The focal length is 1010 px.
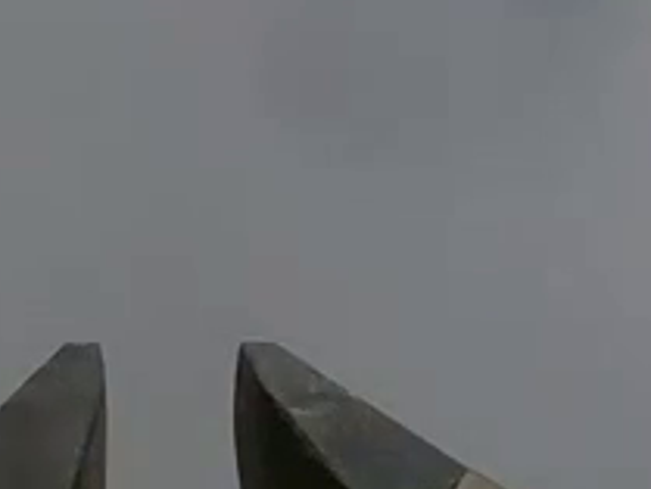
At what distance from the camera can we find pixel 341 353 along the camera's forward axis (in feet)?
0.870

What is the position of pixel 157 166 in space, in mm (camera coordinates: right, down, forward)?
(-51, -24, 305)

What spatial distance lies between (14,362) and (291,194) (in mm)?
92

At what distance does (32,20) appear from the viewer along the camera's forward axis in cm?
34.6

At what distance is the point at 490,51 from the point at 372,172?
0.053m

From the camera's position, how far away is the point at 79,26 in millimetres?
342

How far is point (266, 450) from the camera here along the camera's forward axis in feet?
0.311

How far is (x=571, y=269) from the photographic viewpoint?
10.67 inches

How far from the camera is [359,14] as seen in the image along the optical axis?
0.327 metres

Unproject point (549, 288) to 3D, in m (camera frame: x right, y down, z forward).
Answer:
(0.053, 0.011, 0.269)

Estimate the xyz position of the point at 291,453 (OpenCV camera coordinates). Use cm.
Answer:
(-0.3, 1.8, 8.8)

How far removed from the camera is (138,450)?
256mm

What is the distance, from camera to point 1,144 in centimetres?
31.7

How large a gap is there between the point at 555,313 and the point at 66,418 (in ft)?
0.650

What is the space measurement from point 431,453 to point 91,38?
0.925 feet

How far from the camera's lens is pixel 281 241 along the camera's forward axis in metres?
0.285

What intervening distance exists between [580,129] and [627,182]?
2.0 centimetres
